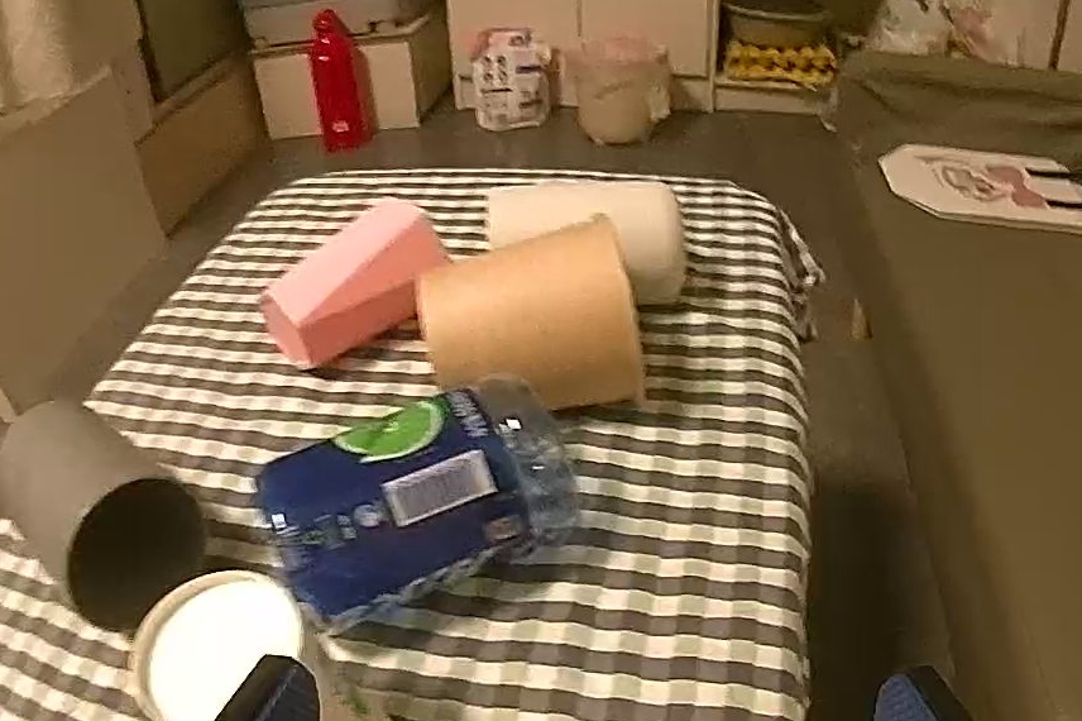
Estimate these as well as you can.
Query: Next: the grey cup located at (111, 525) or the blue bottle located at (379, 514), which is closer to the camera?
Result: The blue bottle.
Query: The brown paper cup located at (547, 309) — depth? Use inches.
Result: 12 in.
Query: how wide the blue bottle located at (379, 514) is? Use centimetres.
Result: 6 cm.
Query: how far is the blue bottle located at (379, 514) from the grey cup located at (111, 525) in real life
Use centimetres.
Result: 15 cm.
